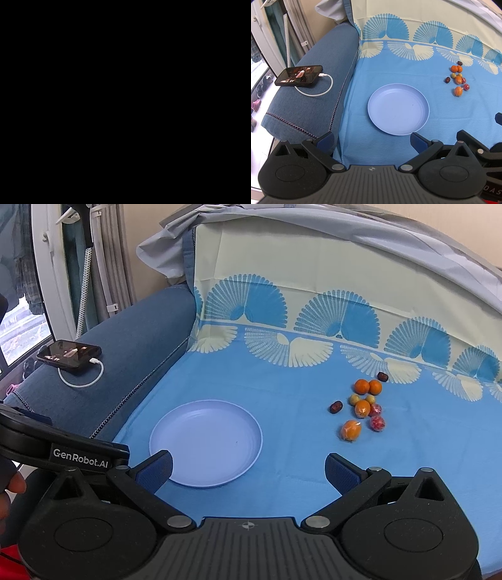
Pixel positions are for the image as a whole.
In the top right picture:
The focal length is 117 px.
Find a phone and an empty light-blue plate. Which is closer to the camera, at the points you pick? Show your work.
Phone: pixel (299, 76), depth ≈ 27.4 cm
Empty light-blue plate: pixel (398, 110), depth ≈ 38.0 cm
Compare the depths: 27.4 < 38.0
Answer: phone
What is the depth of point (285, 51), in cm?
62.1
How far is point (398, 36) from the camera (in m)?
0.586
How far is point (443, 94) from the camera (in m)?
0.403
